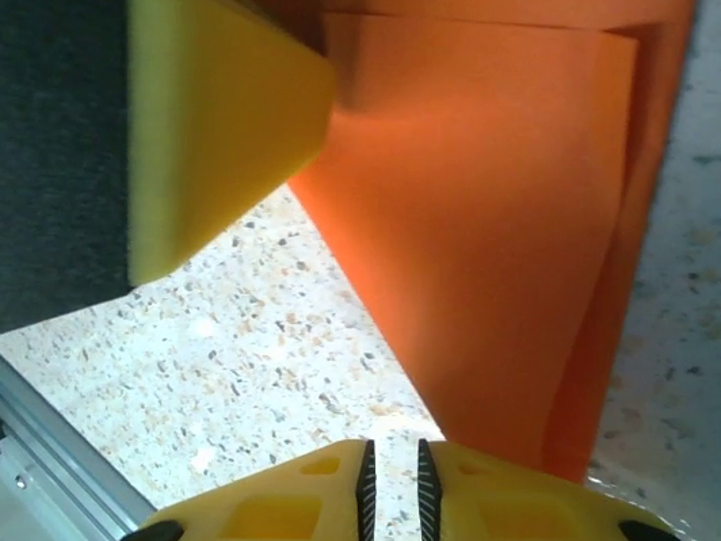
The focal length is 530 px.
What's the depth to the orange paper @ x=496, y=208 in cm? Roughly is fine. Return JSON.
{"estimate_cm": 8}

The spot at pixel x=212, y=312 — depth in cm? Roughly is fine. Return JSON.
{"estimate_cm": 14}

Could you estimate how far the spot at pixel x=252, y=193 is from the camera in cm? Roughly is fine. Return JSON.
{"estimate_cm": 7}

